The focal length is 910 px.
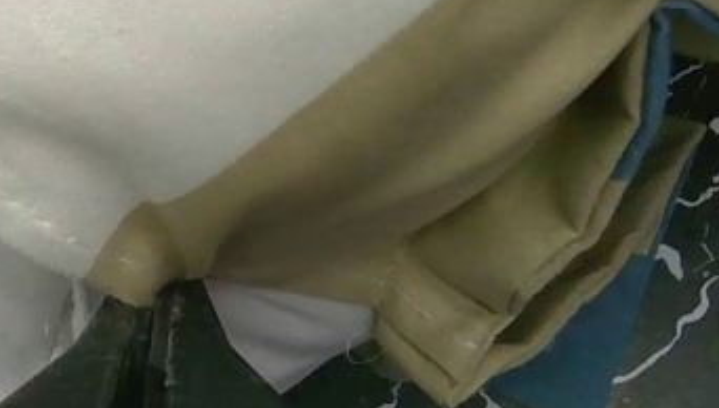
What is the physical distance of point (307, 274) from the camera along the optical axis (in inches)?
6.60

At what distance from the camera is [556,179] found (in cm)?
18.2

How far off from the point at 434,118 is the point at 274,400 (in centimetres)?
5.9

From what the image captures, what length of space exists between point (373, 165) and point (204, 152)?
2.8cm

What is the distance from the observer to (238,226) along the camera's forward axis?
13.1cm

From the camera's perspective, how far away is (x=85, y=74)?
110mm

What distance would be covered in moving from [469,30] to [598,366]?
190mm

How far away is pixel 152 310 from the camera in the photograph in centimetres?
12.3

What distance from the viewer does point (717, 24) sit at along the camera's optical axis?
165 mm

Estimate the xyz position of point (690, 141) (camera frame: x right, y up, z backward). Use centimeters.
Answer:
(9.6, 1.9, -28.9)

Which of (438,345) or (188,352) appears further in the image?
(438,345)

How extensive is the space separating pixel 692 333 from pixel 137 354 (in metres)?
0.23

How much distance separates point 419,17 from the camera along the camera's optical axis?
0.12 metres

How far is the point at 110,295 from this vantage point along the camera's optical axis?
124 mm

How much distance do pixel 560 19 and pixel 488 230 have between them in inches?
2.19

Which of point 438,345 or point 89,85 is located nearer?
point 89,85

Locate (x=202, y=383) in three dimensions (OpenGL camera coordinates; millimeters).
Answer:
(-17, -19, -95)

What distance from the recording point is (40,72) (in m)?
0.11

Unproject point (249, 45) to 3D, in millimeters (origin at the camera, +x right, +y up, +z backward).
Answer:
(-14, 20, -115)

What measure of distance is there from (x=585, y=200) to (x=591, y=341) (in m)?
0.13
